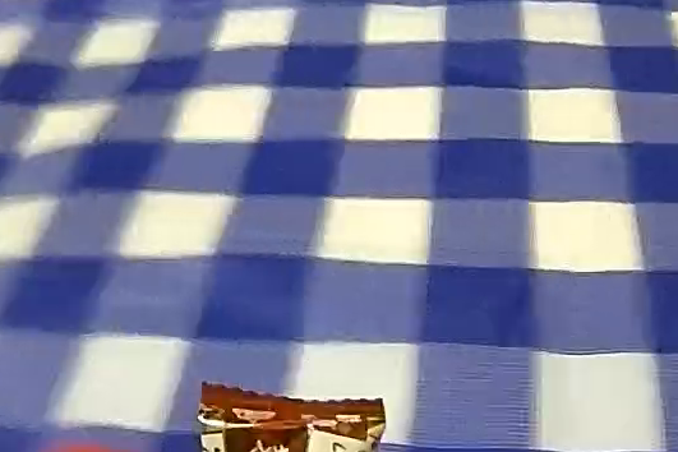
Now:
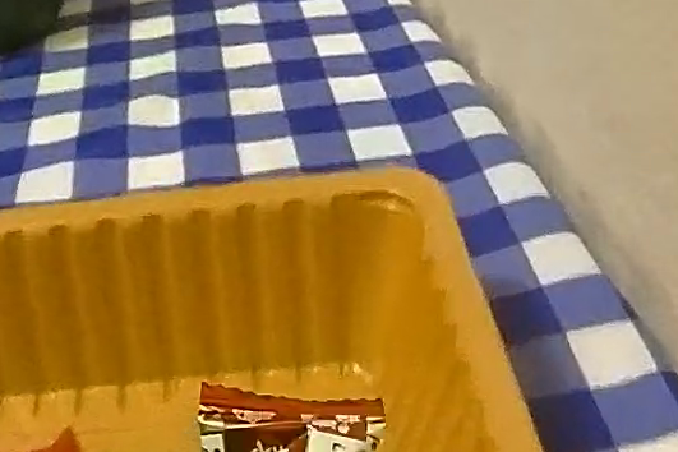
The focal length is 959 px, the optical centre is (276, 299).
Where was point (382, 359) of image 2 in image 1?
out of view
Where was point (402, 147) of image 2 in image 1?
out of view
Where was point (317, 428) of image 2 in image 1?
moved
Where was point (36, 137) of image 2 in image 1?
out of view
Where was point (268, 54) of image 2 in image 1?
out of view
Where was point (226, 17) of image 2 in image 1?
out of view
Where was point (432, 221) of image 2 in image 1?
out of view
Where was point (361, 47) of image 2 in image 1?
out of view
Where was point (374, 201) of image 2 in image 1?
out of view
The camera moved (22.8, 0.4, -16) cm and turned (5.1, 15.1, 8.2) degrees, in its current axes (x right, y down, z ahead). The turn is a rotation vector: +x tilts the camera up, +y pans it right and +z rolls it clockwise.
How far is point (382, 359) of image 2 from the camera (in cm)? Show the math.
In image 1: out of view, so can't triangulate
Depth by eye ≈ 32.9 cm
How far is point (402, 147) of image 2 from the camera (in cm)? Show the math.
In image 1: out of view, so can't triangulate
Depth by eye ≈ 45.6 cm
